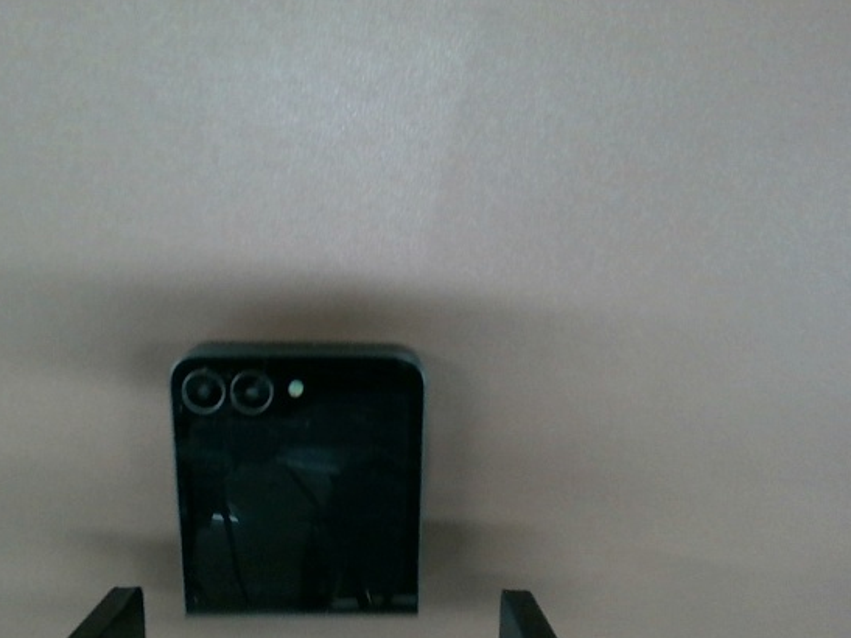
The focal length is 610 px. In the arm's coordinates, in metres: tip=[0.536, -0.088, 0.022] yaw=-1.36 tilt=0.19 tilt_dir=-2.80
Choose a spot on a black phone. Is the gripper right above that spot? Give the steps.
Black phone: at (299, 434)
Spot straight below the gripper: (324, 581)
Offset right in the picture: about -0.005 m
Offset up in the picture: about 0.045 m
Picture right, in the arm's axes = (cos(yaw), sin(yaw)) = (cos(-1.36), sin(-1.36)) = (0.209, -0.978)
Picture up, in the arm's axes = (-sin(yaw), cos(yaw)) = (0.978, 0.209)
Move = offset right * picture right + offset up * picture up = -0.005 * (0.209, -0.978) + 0.045 * (0.978, 0.209) = (0.043, 0.014) m
Target = tip + move = (0.536, -0.088) + (0.043, 0.014) = (0.579, -0.074) m
Distance to move = sqrt(0.043^2 + 0.014^2) = 0.045 m
Lined up (within 0.02 m)? 0.045 >= 0.02, so no
